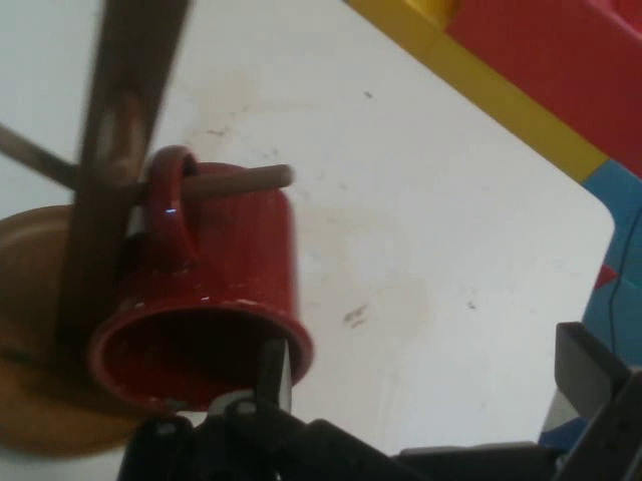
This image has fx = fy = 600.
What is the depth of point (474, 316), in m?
0.484
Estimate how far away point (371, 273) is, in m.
0.467
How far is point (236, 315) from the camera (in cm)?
33.7
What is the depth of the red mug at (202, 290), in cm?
25.9
